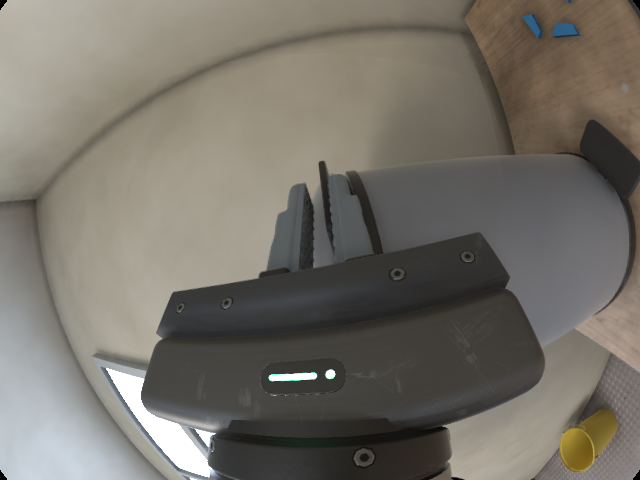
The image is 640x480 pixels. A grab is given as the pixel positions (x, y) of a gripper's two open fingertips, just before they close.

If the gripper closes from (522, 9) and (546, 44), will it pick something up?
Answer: Yes

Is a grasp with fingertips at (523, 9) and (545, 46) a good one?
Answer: Yes

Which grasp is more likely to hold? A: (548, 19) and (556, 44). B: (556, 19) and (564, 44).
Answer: B

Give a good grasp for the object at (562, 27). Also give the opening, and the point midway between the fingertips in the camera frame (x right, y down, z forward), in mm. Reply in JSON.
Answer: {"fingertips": [[561, 16], [567, 44]], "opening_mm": 43, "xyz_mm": [325, -278, 92]}

